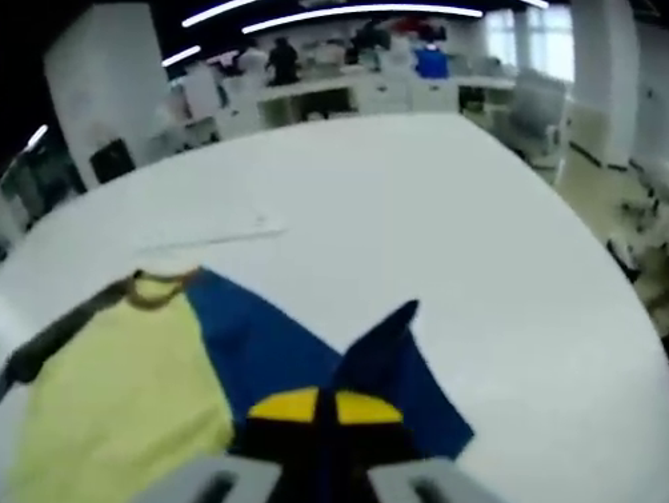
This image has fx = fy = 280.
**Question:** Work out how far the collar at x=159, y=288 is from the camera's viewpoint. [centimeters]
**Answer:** 30.6 cm

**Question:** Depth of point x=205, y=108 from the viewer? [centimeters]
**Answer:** 198.7 cm

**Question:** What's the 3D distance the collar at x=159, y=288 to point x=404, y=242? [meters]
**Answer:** 0.310 m

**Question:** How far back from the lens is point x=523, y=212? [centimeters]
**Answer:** 32.8 cm

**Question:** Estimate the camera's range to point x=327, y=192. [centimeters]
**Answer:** 43.9 cm

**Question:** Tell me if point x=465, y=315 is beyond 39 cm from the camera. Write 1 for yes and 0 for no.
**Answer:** 0

